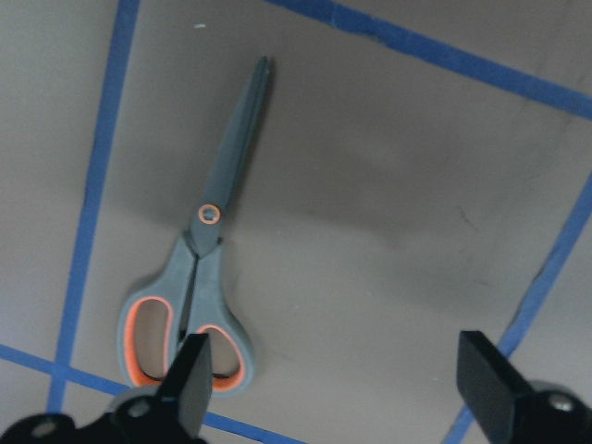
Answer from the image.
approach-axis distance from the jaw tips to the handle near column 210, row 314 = 6.6 centimeters
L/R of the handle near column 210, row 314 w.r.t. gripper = left
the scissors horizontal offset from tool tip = left: 7.0 centimeters
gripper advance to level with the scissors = 6.4 centimeters
